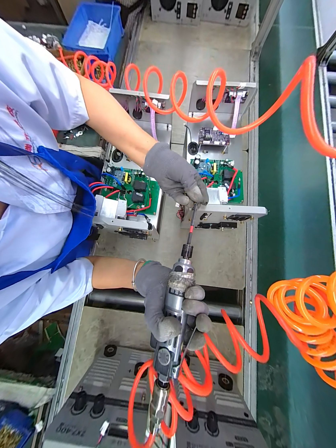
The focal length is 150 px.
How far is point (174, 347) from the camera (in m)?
0.212
